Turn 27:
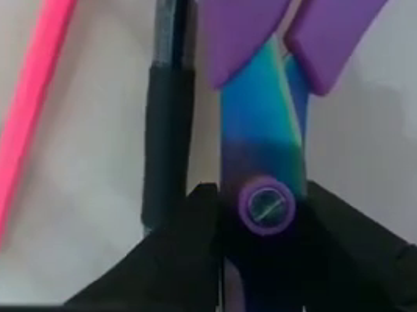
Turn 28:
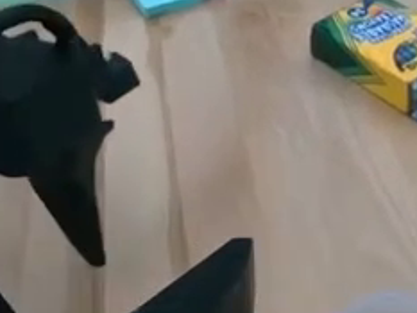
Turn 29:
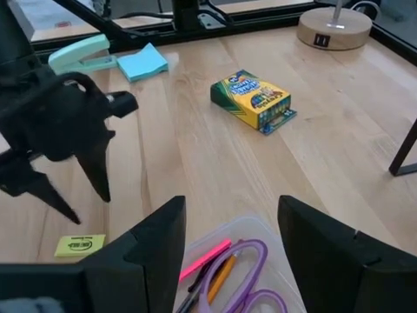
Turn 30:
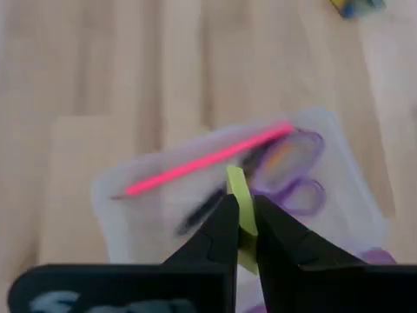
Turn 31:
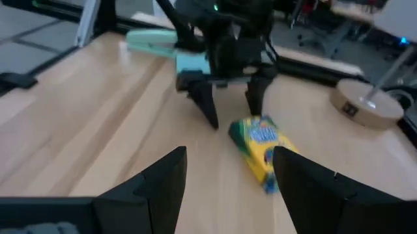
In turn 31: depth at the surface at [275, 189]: 28.1 centimeters.
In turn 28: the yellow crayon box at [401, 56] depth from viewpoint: 38.3 centimeters.
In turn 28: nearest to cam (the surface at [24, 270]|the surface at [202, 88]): The surface at [24, 270].
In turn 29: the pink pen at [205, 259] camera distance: 26.0 centimeters.
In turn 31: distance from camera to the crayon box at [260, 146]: 29.5 centimeters.
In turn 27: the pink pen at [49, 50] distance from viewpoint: 12.4 centimeters.
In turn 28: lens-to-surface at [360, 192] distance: 34.2 centimeters.
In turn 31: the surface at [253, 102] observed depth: 38.2 centimeters.
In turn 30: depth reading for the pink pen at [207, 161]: 24.6 centimeters.
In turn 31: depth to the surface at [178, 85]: 33.2 centimeters.
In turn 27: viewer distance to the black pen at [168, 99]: 11.4 centimeters.
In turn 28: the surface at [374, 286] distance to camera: 29.6 centimeters.
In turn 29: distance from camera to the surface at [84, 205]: 32.1 centimeters.
